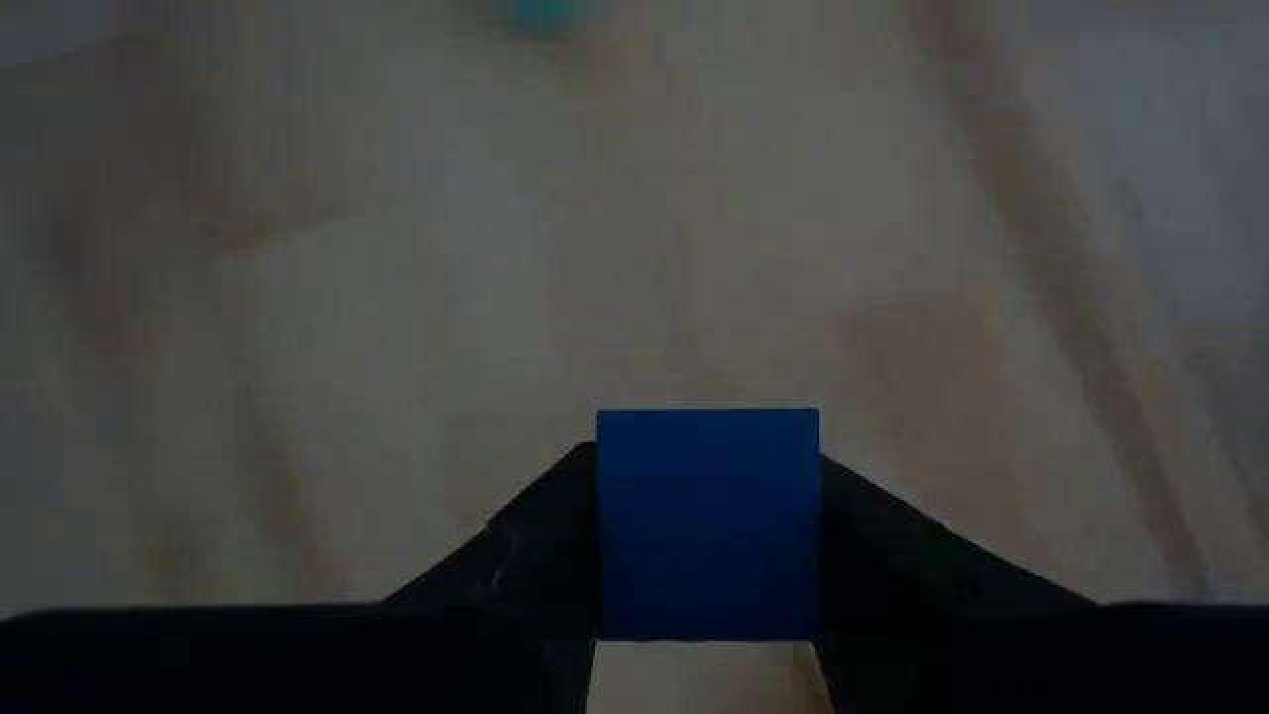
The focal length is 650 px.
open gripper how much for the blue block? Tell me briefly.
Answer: 1.2 inches, roughly.
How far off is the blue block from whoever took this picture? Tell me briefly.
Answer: Its depth is about 3.4 inches.
